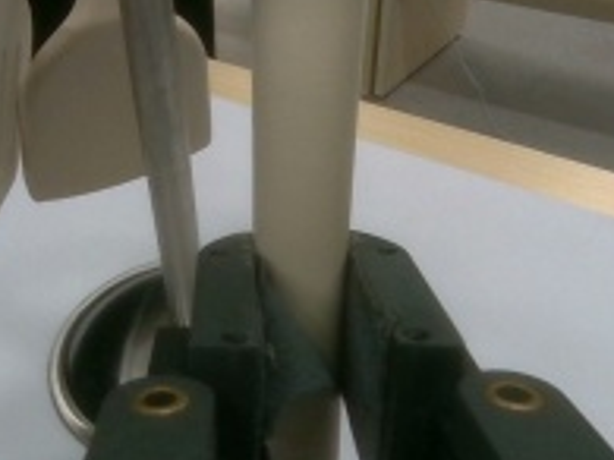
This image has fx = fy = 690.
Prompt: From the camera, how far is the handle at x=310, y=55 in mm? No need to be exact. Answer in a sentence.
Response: Relative to the camera, the handle at x=310, y=55 sits at a depth of 75 mm.

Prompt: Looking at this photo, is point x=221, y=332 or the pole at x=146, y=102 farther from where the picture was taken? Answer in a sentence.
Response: Looking at point x=221, y=332 and the pole at x=146, y=102, the one further back is the pole at x=146, y=102.

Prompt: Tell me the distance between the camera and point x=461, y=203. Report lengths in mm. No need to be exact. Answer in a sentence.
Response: From the viewpoint of this photo, point x=461, y=203 is 457 mm away.

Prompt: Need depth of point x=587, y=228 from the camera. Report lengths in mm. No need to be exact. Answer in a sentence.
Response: Seen from the camera, point x=587, y=228 lies at a depth of 440 mm.

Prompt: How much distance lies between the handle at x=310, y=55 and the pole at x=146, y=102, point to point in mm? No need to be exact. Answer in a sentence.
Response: Measured in 3D, the distance from the handle at x=310, y=55 to the pole at x=146, y=102 is 189 mm.

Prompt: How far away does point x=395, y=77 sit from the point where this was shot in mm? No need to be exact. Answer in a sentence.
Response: Judging by eye, point x=395, y=77 is 2035 mm from the camera.

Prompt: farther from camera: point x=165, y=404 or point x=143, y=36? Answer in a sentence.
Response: When point x=165, y=404 and point x=143, y=36 are compared by camera distance, the farther is point x=143, y=36.

